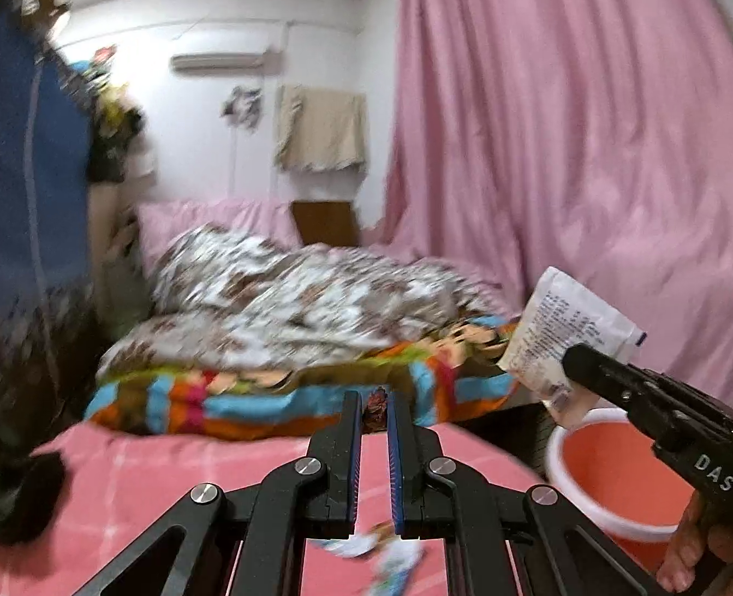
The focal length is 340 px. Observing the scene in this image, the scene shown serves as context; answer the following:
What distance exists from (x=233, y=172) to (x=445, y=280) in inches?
78.34

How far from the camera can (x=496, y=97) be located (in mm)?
1202

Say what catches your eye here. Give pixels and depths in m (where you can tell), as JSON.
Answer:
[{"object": "orange bucket", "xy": [613, 476], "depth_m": 0.388}, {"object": "crumpled patterned quilt", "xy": [281, 306], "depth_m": 1.088}, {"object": "colourful blanket", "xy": [258, 399], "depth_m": 0.621}, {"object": "pink checked bedspread", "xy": [149, 486], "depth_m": 0.233}, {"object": "black bag", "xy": [7, 492]}, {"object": "small dark brown scrap", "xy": [375, 410]}]

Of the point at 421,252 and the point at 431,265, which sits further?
the point at 421,252

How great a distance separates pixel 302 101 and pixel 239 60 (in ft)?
2.198

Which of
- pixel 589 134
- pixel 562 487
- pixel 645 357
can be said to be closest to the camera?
pixel 562 487

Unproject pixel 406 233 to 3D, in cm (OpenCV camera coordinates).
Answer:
(24.0, -38.6, 196.6)

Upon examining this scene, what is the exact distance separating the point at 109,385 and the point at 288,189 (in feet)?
7.575

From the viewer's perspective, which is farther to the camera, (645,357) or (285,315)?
(285,315)

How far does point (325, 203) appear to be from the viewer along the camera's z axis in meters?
2.677

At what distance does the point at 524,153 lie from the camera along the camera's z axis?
3.717 feet

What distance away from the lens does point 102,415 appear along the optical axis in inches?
18.43

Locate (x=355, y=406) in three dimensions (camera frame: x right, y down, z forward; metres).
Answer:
(-0.004, 0.036, 0.106)

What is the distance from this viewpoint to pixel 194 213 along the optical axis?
2183 millimetres

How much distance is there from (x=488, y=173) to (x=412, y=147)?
625 mm

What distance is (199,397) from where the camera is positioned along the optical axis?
23.39 inches

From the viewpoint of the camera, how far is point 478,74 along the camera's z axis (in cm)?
122.2

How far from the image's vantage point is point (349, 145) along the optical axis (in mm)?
2555
